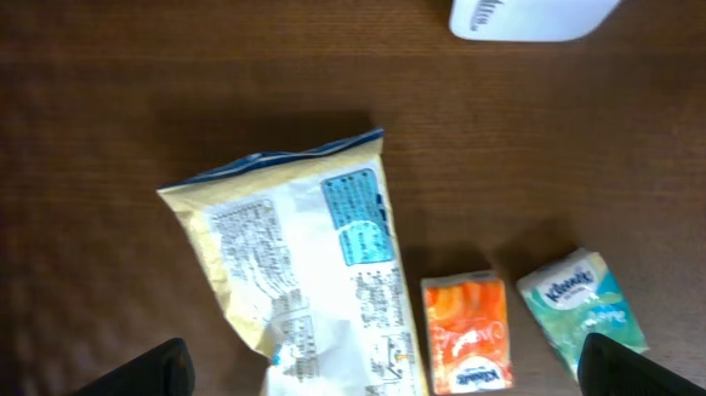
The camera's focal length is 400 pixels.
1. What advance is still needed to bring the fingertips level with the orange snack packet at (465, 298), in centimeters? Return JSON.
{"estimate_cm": 13.4}
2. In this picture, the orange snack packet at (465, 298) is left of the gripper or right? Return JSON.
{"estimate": "right"}
